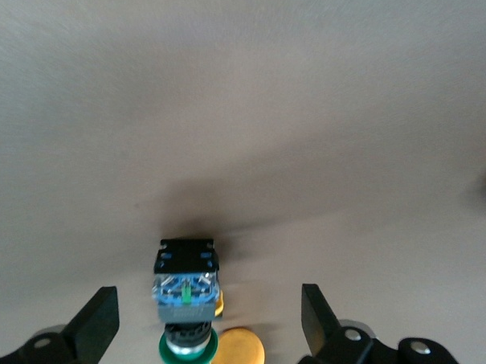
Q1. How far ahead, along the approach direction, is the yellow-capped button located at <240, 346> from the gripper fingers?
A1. 4.9 cm

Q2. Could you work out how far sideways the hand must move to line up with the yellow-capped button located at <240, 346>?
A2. right: 1.7 cm

